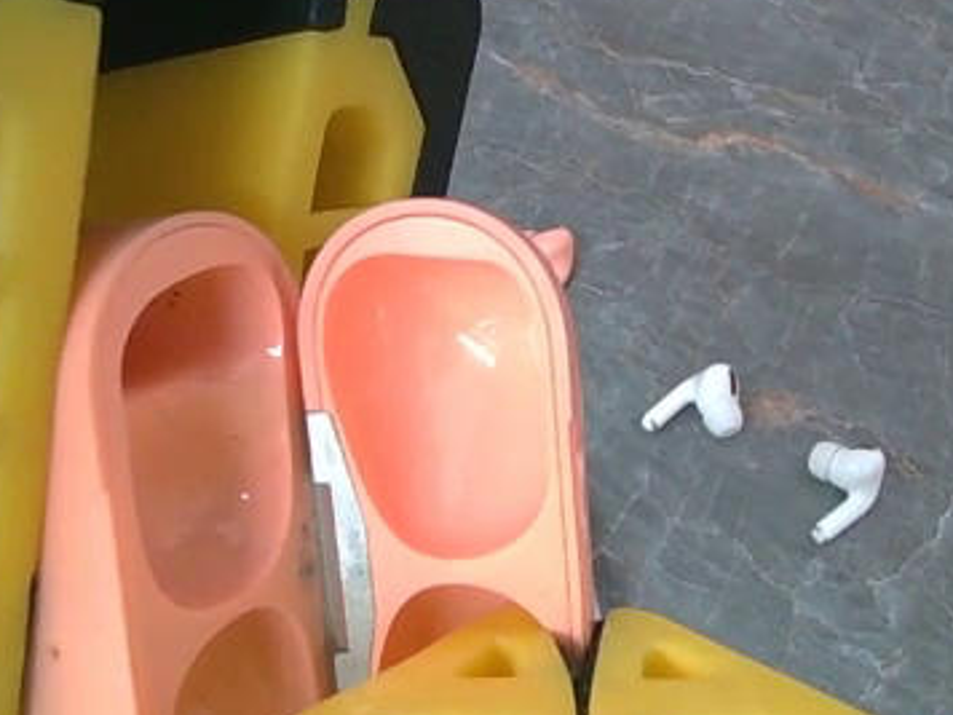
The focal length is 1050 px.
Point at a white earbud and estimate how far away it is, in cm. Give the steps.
Location: (857, 469)
Endpoints: (847, 448), (847, 528)
Apparent size = 528 - 448 = 80 px
Physical size ~ 2.4 cm
Distance = focal length * physical size / apparent size = 1050 * 2.4 / 80 = 31.5 cm
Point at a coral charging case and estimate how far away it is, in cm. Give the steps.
Location: (180, 641)
Endpoints: (41, 572), (586, 539)
Apparent size = sqrt((586 - 41)**2 + (572 - 539)**2) = 546 px
Physical size ~ 4.0 cm
Distance = focal length * physical size / apparent size = 1050 * 4.0 / 546 = 7.7 cm
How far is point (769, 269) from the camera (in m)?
0.369
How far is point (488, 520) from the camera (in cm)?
8.5
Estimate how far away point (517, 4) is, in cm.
43.9
